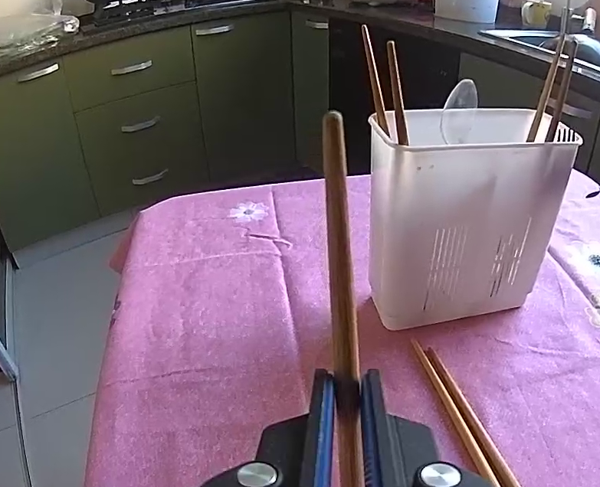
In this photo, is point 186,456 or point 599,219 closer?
point 186,456

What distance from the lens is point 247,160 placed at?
1.963 metres

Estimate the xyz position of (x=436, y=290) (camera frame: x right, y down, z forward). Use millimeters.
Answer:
(100, 34, 336)

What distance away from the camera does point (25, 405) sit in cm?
112.9

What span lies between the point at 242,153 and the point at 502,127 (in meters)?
1.677

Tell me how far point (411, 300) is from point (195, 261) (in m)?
0.214

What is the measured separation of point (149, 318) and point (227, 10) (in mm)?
1495

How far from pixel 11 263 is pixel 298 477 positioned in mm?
1961

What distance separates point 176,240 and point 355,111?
1.192m

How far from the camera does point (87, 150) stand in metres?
1.584

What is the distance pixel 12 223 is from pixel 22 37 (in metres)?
0.687

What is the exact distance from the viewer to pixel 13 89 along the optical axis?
1319 mm

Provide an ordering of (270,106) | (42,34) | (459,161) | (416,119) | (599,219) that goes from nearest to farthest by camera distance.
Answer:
(459,161) < (416,119) < (599,219) < (42,34) < (270,106)

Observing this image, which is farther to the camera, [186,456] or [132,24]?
[132,24]

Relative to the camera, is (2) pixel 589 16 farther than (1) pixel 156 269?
Yes

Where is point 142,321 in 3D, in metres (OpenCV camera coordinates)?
(-0.134, 0.065, 0.381)

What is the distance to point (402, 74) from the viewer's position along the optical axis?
4.101 feet

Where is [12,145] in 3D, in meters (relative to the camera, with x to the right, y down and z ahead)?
(-1.019, -0.353, 1.419)

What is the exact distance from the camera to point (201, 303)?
1.302 feet

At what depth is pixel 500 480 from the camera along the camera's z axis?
0.803 feet

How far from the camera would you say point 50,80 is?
54.27 inches

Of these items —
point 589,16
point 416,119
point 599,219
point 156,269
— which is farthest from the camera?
point 589,16

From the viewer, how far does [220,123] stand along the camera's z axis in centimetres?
180.5
